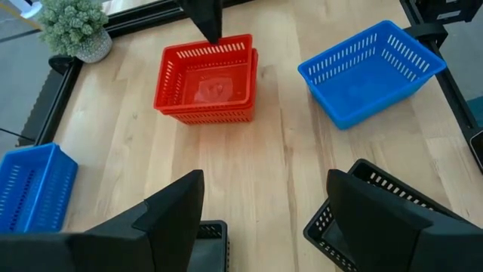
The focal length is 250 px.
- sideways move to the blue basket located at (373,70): Right 19.4 centimeters
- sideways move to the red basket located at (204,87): Left 8.5 centimeters
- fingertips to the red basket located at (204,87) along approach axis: 36.5 centimeters
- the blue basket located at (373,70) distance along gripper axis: 30.3 centimeters
